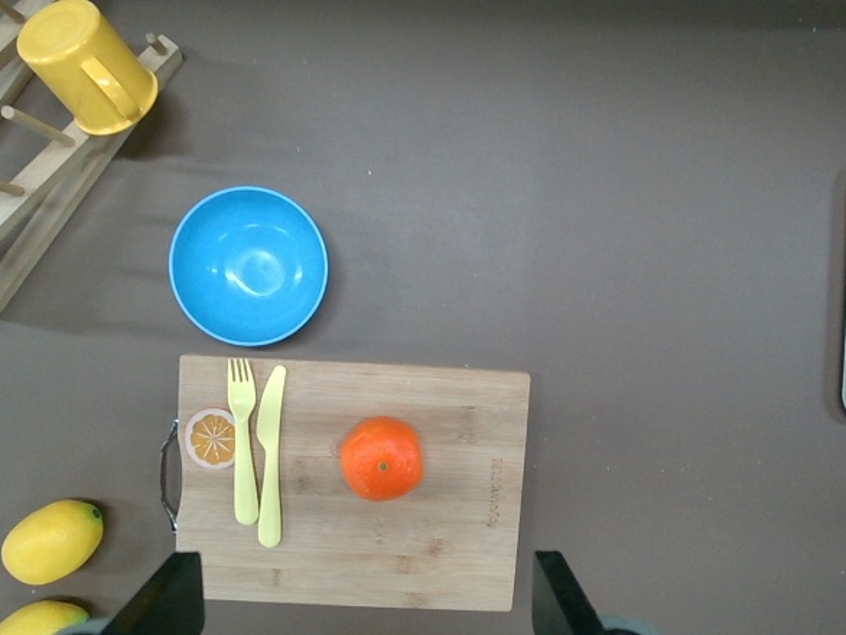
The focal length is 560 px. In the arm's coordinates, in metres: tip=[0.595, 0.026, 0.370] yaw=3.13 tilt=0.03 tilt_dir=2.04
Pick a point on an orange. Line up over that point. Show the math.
Orange: at (381, 455)
Spot straight below the gripper: (388, 375)
Offset right in the image ≈ -0.006 m
Offset up in the image ≈ -0.059 m
Image right, in the arm's axes = (cos(yaw), sin(yaw)) = (cos(3.13), sin(3.13)) = (-1.000, 0.012)
Image up, in the arm's axes = (-sin(yaw), cos(yaw)) = (-0.012, -1.000)
Move = offset right · image right + offset up · image up = -0.006 · (-1.000, 0.012) + (-0.059) · (-0.012, -1.000) = (0.007, 0.059) m
Target = tip + move = (0.595, 0.026) + (0.007, 0.059) = (0.602, 0.085) m
Length of the move = √(0.007² + 0.059²) = 0.059 m
Lined up already (within 0.02 m)? 0.059 ≥ 0.02, so no
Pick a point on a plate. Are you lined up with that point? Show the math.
Plate: at (247, 253)
Spot straight below the gripper: (388, 375)
Offset right in the image ≈ -0.125 m
Offset up in the image ≈ 0.115 m
Image right, in the arm's axes = (cos(yaw), sin(yaw)) = (cos(3.13), sin(3.13)) = (-1.000, 0.012)
Image up, in the arm's axes = (-sin(yaw), cos(yaw)) = (-0.012, -1.000)
Move = offset right · image right + offset up · image up = -0.125 · (-1.000, 0.012) + 0.115 · (-0.012, -1.000) = (0.124, -0.117) m
Target = tip + move = (0.595, 0.026) + (0.124, -0.117) = (0.719, -0.091) m
Length of the move = √(0.124² + (-0.117)²) = 0.170 m
Lined up (within 0.02 m)? 0.170 ≥ 0.02, so no
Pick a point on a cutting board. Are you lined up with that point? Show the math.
Cutting board: at (433, 547)
Spot straight below the gripper: (388, 375)
Offset right in the image ≈ 0.040 m
Offset up in the image ≈ -0.169 m
Image right, in the arm's axes = (cos(yaw), sin(yaw)) = (cos(3.13), sin(3.13)) = (-1.000, 0.012)
Image up, in the arm's axes = (-sin(yaw), cos(yaw)) = (-0.012, -1.000)
Move = offset right · image right + offset up · image up = 0.040 · (-1.000, 0.012) + (-0.169) · (-0.012, -1.000) = (-0.038, 0.169) m
Target = tip + move = (0.595, 0.026) + (-0.038, 0.169) = (0.557, 0.195) m
Length of the move = √((-0.038)² + 0.169²) = 0.173 m
Lined up (within 0.02 m)? 0.173 ≥ 0.02, so no
